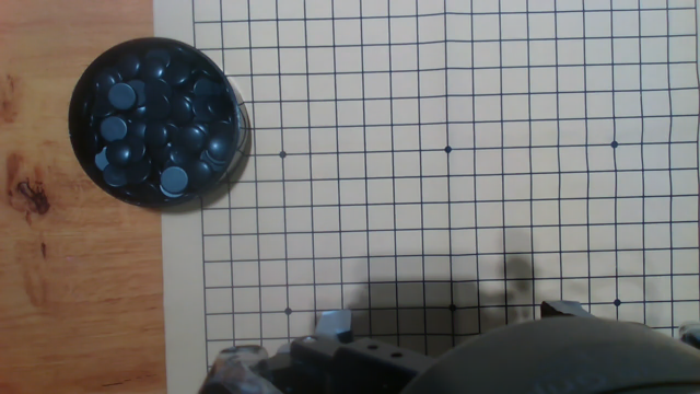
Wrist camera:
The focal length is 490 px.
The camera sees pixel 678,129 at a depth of 422 millimeters.
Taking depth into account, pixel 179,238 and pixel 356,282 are 157 millimeters apart.
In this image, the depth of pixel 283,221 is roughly 427 millimeters.
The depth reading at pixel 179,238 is 428 millimeters.
